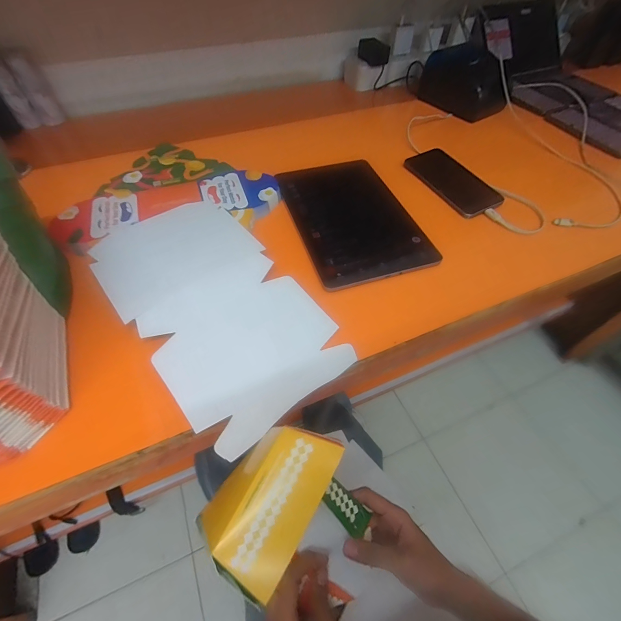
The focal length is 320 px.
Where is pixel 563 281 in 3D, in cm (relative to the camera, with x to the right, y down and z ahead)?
(33.0, -3.7, 41.9)

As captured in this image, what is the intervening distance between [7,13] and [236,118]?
0.396 metres

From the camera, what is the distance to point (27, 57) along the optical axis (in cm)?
54.0

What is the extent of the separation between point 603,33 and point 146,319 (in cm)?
121.2

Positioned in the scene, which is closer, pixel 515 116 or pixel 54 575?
pixel 515 116

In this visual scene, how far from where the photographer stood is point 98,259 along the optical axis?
383mm

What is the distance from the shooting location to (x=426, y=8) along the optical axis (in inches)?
26.38

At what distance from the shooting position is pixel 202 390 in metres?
0.316

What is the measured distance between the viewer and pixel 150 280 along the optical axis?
373 mm

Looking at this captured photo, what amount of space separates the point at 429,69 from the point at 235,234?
0.603 metres

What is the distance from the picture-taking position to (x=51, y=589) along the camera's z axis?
2.769 ft

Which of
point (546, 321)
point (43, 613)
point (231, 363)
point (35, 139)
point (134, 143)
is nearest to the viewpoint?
point (231, 363)

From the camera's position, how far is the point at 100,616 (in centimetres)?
82.5

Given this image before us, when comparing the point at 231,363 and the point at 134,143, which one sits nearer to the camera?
the point at 231,363

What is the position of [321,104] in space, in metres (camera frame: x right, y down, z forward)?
(0.027, -0.495, 0.770)

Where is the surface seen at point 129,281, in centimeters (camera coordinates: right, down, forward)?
(-20.9, -3.4, 36.9)

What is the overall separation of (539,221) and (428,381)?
73.5 centimetres

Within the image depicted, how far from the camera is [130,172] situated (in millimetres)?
494

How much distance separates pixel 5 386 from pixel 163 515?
0.900 m

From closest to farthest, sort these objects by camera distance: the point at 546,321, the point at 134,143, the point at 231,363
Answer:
the point at 231,363 < the point at 134,143 < the point at 546,321

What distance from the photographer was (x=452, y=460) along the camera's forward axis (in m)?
1.034

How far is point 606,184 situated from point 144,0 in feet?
2.829
